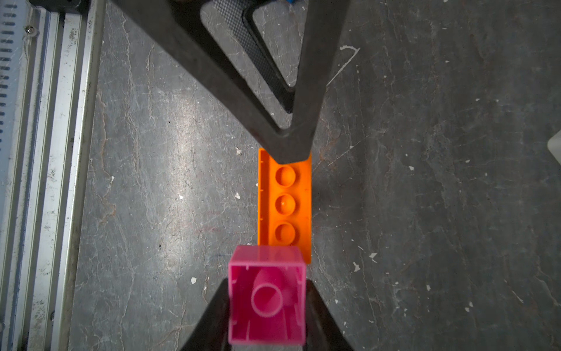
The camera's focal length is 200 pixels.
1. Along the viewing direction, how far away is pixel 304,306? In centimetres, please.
It's about 7.9 centimetres away.
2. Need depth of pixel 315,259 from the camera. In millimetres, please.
Estimated at 244 millimetres.
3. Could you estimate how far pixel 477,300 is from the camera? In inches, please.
Depth: 9.4 inches.
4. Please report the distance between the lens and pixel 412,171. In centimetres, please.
24.4 centimetres or so.
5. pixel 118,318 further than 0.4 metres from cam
no
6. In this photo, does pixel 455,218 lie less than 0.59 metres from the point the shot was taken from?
yes
